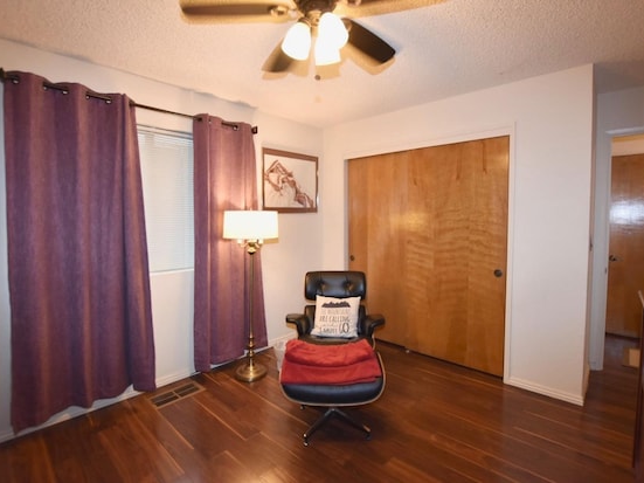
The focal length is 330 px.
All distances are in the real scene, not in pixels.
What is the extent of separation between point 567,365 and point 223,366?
288 centimetres

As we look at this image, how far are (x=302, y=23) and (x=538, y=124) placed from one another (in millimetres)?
2132

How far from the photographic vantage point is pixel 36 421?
2.12 metres

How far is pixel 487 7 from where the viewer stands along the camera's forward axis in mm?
1723

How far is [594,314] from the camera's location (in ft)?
10.0

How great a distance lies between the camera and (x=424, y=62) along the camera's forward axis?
7.67 ft

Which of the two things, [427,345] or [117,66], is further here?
[427,345]

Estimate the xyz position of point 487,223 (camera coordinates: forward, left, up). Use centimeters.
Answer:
(291, -146, 16)

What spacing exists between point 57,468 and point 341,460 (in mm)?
1605

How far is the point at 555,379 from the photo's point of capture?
8.46 ft

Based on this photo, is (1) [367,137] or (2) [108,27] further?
(1) [367,137]

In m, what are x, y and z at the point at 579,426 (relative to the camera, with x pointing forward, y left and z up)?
(2.22, -1.72, -1.24)

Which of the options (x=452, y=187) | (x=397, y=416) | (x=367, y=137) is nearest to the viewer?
(x=397, y=416)

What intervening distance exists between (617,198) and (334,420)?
4.12 m

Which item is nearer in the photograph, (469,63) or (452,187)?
(469,63)

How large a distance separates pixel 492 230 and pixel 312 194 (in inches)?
79.1

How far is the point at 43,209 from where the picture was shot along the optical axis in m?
2.11

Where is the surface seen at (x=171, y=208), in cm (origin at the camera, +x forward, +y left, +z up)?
(286, 129, 28)

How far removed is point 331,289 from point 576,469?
1984 mm

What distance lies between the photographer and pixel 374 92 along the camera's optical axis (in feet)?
9.53

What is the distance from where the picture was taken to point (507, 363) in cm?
281

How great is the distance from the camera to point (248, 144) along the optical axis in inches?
124

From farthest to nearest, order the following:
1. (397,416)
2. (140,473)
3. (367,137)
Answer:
(367,137), (397,416), (140,473)
